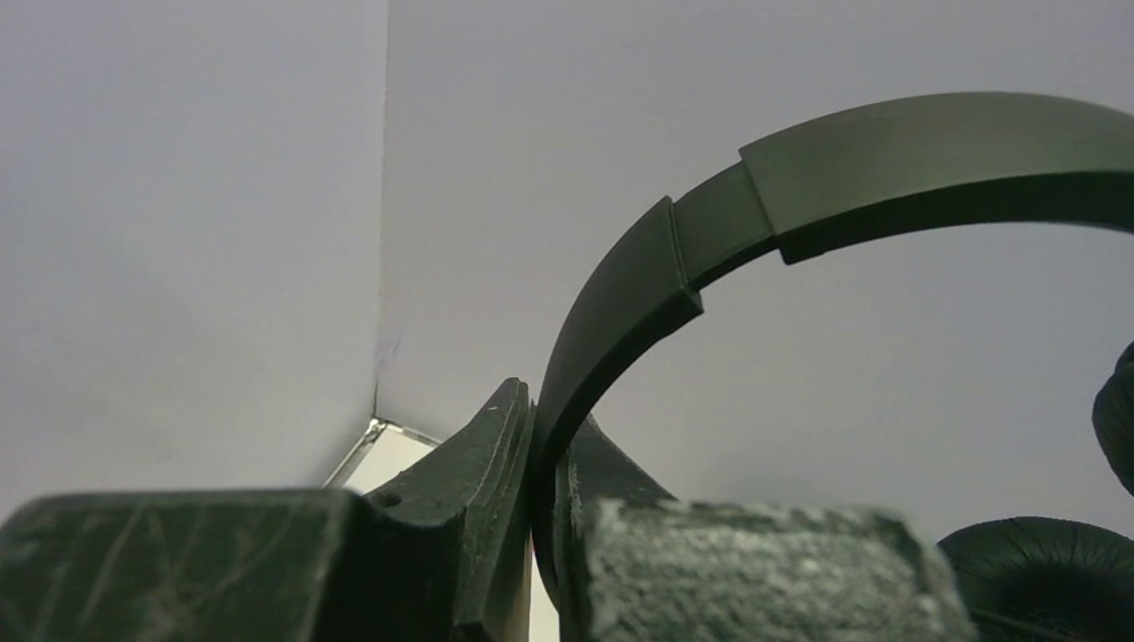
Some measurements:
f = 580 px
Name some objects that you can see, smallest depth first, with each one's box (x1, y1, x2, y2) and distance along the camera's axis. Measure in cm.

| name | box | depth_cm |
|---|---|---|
| white panel | [0, 0, 386, 515] | 38.7 |
| white panel | [380, 0, 1134, 535] | 56.6 |
| white panel | [344, 428, 559, 642] | 84.1 |

